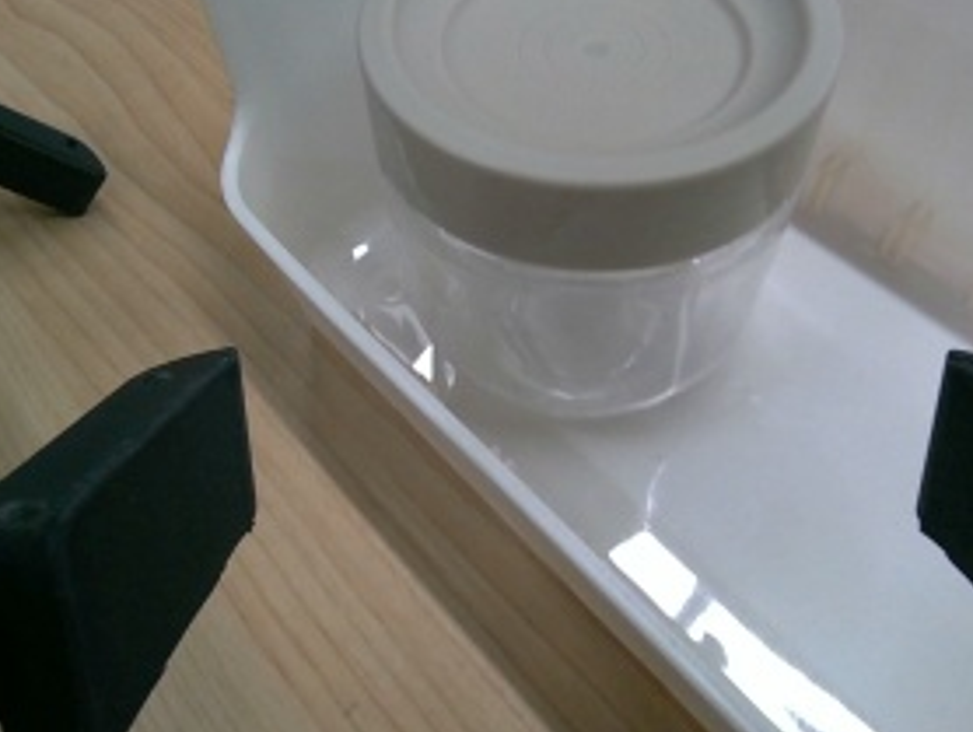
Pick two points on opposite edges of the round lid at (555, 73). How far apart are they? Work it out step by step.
True size ≈ 7.3 cm
Opposite edges: (365, 73), (834, 73)
Size in pixels = 834 - 365 = 469 px
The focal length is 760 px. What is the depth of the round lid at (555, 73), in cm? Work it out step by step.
Distance from the camera = focal length · true size / size in pixels = 760 · 7.3 / 469 = 11.8 cm
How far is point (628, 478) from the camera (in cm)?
17.4
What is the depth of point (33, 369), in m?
0.199
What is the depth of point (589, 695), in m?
0.151
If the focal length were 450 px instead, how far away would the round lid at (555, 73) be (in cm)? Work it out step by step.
Distance from the camera = focal length · true size / size in pixels = 450 · 7.3 / 469 = 7.0 cm
